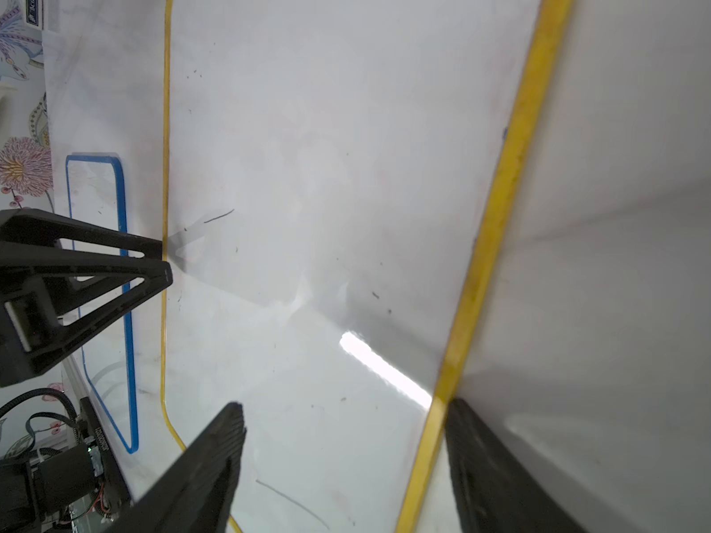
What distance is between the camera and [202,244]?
18.0 centimetres

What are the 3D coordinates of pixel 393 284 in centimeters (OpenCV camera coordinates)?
(1.3, 0.6, 10.8)

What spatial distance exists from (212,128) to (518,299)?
0.538ft

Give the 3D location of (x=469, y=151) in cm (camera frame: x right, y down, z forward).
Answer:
(3.2, -3.1, 8.6)

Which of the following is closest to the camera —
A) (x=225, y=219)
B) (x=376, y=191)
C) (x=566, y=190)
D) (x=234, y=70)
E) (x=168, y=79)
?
(x=566, y=190)

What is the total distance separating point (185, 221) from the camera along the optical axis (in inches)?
7.48

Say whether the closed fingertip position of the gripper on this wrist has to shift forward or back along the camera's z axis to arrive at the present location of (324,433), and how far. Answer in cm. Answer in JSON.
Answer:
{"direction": "forward", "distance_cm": 4.4}

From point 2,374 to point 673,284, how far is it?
24.4 cm

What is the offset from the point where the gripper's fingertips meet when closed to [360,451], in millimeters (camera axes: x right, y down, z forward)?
(5, 26, 34)

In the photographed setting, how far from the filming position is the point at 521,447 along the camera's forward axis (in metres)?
0.092

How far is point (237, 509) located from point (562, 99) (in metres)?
0.261

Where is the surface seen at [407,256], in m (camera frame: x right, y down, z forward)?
(0.018, -0.003, 0.103)

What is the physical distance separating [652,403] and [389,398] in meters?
0.074

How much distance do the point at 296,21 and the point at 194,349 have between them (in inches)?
7.55

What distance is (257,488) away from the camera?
0.182 meters

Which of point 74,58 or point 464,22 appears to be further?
point 74,58

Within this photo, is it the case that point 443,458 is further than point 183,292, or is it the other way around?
point 183,292

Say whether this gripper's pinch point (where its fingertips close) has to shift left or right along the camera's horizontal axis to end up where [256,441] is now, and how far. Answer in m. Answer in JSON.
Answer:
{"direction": "left", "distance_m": 0.055}

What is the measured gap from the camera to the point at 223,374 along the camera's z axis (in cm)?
18.5

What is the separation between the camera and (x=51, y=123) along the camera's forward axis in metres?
0.433

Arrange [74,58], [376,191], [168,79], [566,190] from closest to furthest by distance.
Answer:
1. [566,190]
2. [376,191]
3. [168,79]
4. [74,58]

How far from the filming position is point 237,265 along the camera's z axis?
160 millimetres

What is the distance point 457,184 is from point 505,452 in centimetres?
6.6

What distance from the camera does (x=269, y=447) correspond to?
0.168 meters

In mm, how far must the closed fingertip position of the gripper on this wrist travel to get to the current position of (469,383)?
42

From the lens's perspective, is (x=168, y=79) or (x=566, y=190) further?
(x=168, y=79)

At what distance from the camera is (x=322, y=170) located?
116 millimetres
